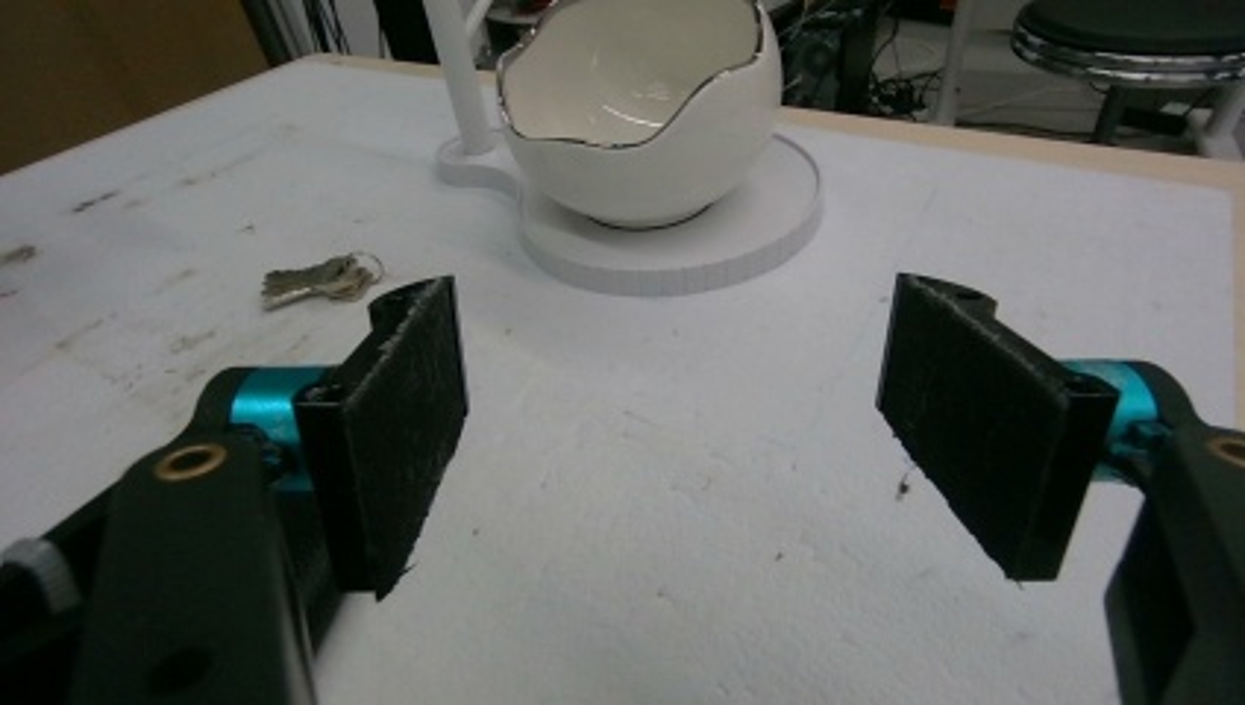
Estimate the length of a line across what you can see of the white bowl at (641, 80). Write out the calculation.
Real size ≈ 12.4 cm
Edge pixels: (503, 114), (773, 114)
Size in pixels = 773 - 503 = 270 px
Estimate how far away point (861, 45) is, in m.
1.665
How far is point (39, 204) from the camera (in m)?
0.474
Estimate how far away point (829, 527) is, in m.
0.202
